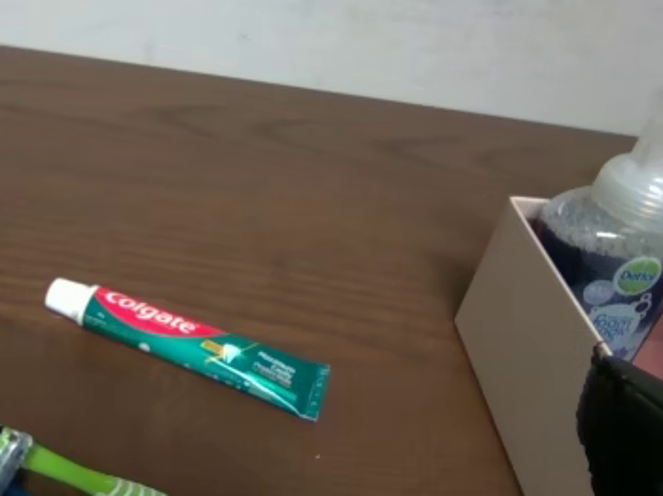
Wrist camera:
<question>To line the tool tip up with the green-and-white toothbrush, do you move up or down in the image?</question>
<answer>Camera frame says down.</answer>
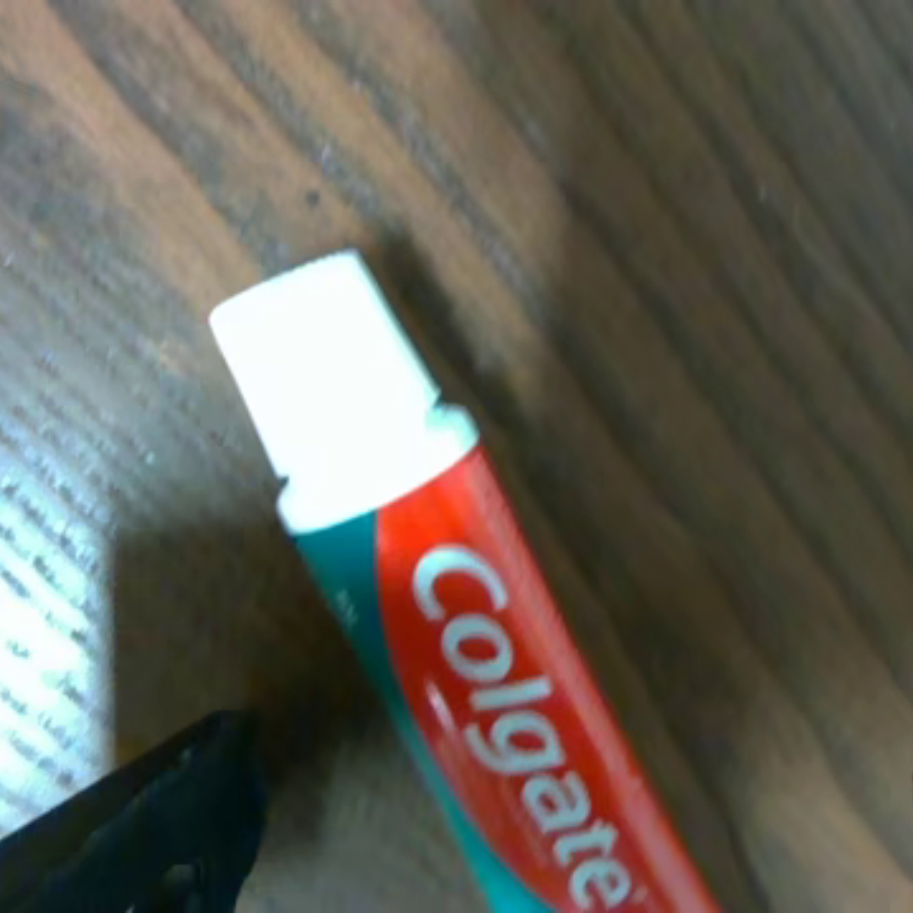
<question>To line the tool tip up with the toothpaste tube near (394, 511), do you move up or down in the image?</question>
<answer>Camera frame says up.</answer>
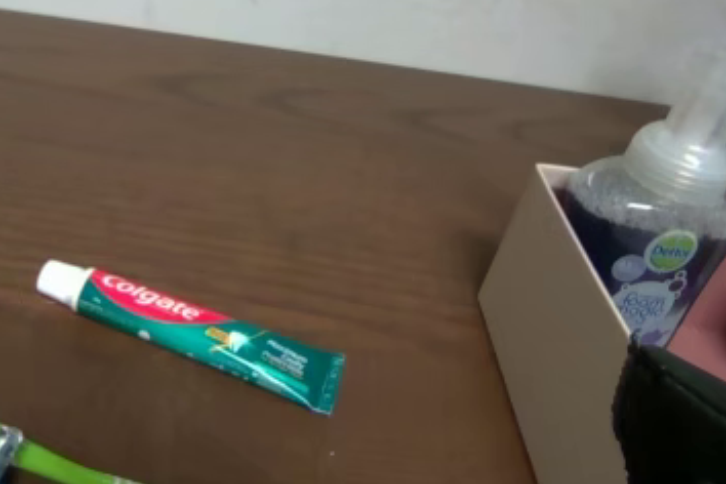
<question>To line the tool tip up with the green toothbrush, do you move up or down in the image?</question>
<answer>Camera frame says down.</answer>
